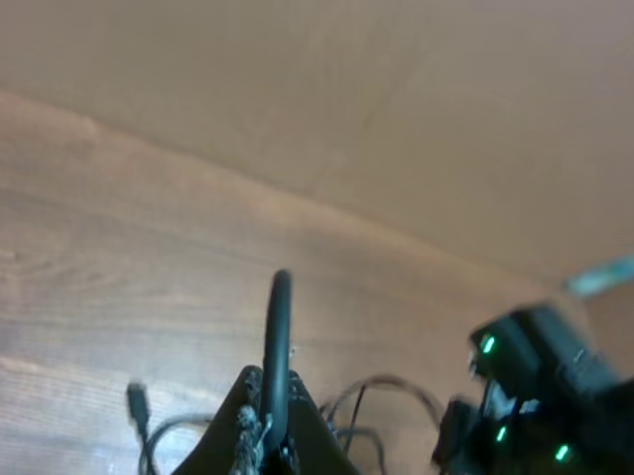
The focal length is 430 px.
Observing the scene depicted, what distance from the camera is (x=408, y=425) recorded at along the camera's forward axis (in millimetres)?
646

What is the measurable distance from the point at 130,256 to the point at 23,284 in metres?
0.130

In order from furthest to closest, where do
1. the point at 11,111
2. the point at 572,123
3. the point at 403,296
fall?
1. the point at 403,296
2. the point at 572,123
3. the point at 11,111

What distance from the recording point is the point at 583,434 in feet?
0.962

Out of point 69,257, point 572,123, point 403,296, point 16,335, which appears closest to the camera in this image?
point 16,335

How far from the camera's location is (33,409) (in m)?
0.416

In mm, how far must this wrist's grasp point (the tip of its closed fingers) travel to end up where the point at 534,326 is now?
297

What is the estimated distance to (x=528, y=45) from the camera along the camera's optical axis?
56.2 cm

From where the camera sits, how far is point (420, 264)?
0.849 m

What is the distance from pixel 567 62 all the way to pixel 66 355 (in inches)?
28.05

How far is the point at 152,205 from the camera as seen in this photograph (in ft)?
2.004

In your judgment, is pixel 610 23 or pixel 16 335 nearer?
pixel 16 335

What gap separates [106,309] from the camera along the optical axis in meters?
0.504

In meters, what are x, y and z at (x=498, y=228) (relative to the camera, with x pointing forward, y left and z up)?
(0.874, -0.352, 0.017)

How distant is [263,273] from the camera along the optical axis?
65.1 centimetres

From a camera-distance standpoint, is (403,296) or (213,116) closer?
(213,116)

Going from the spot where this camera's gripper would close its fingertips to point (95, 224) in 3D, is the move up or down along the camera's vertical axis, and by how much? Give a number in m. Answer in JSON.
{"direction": "up", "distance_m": 0.051}

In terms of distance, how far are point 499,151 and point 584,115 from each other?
11.7 centimetres

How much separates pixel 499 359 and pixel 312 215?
46.7cm

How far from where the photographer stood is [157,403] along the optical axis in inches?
19.00

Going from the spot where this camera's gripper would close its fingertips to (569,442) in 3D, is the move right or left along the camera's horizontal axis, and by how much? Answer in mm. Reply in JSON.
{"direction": "right", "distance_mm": 177}

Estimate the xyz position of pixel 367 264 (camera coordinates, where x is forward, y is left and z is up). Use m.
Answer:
(0.775, -0.088, -0.048)

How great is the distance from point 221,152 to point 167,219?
0.158 metres

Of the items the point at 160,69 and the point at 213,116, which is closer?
the point at 160,69

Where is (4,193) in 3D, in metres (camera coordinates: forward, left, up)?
(0.508, 0.398, 0.057)

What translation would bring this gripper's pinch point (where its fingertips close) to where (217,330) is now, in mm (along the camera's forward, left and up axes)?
(471, 124, -91)

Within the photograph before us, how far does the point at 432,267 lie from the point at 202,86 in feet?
1.777
